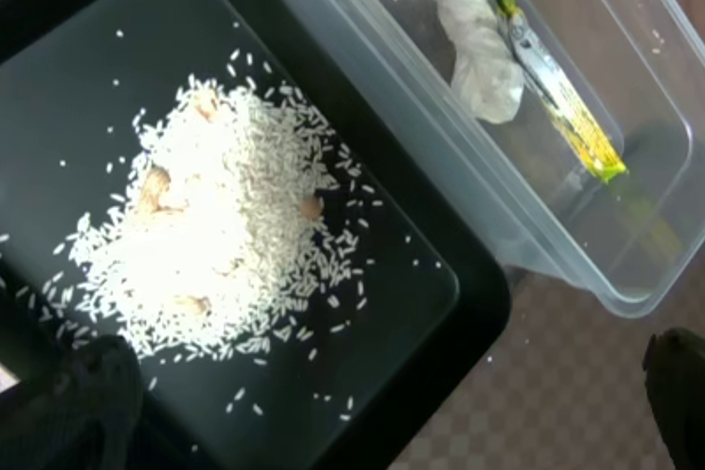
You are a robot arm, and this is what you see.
L/R of the black tray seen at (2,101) w.r.t. gripper:
Left.
approach-axis distance from the fingertips to the black tray:
17.1 cm.
